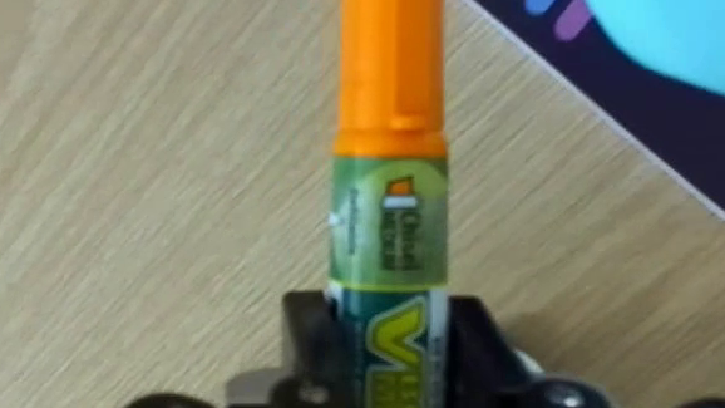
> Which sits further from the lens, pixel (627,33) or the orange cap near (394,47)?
pixel (627,33)
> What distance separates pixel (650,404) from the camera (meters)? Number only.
0.384
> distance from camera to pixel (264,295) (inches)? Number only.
13.4
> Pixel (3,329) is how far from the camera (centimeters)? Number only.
32.5
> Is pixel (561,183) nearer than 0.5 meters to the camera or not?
Yes
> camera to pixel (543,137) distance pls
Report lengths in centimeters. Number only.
34.0
